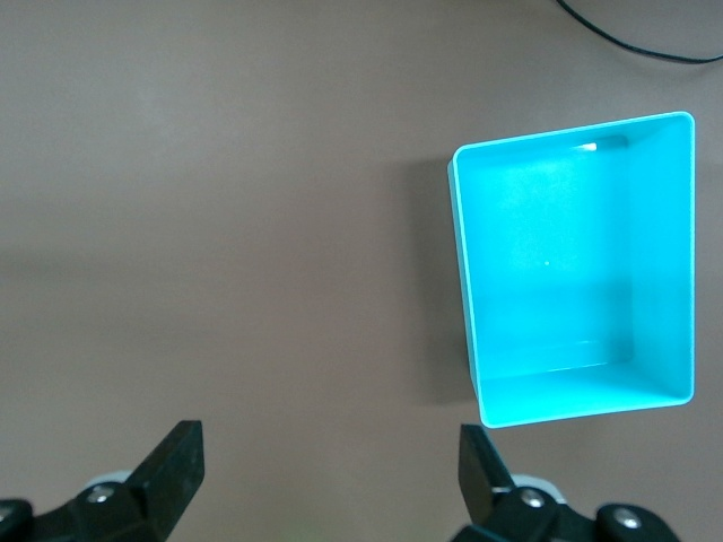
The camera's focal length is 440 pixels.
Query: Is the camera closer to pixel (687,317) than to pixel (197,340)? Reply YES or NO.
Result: YES
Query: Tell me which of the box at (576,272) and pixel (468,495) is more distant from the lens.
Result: That would be the box at (576,272).
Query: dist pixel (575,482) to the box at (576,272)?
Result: My estimate is 31.5 centimeters.
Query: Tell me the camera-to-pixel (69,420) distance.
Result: The camera is 62.8 centimeters from pixel (69,420).
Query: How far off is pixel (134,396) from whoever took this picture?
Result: It's 61.8 centimeters away.
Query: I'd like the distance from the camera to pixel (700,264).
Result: Estimated at 56.0 centimeters.
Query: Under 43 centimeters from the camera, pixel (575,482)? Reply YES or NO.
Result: NO
